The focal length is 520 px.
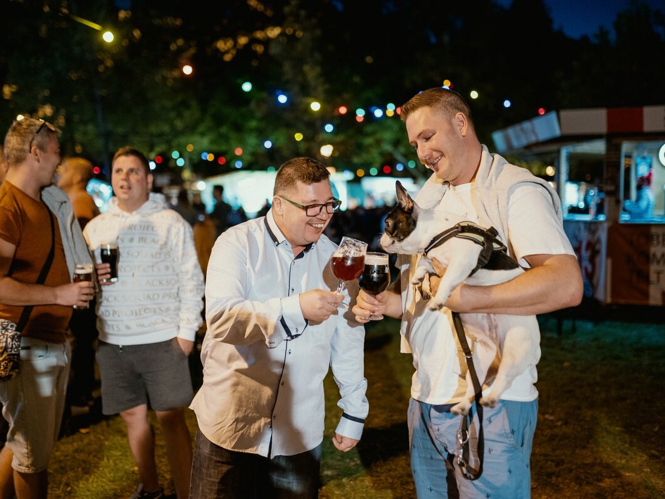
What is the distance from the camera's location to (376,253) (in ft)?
7.99

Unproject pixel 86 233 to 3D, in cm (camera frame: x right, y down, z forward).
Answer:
(-200, -13, 419)

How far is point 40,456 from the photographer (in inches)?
128

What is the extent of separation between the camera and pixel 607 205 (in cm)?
1045

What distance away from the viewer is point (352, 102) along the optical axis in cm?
2553

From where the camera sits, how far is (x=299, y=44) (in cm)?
2161

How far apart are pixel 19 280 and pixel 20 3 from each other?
1755 centimetres

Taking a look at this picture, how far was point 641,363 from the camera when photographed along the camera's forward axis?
7652 millimetres

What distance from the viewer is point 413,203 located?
2.05 metres

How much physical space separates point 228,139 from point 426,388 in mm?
30961

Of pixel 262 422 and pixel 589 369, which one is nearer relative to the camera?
pixel 262 422

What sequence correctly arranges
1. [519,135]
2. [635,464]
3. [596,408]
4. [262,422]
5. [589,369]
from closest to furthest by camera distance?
[262,422]
[635,464]
[596,408]
[589,369]
[519,135]

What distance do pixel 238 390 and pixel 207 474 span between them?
1.53 feet

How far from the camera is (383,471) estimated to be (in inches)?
189

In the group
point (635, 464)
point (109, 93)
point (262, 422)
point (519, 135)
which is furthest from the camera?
point (109, 93)

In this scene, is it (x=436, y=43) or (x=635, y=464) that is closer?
(x=635, y=464)

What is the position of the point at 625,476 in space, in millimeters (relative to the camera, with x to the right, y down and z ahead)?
(2597, 2010, 4627)

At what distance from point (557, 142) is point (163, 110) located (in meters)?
18.5

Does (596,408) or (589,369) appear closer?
(596,408)

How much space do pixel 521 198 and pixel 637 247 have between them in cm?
966

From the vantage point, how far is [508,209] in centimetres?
208

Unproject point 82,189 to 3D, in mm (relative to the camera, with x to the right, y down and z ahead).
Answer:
(-2772, -664, 5700)

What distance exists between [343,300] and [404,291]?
0.30m
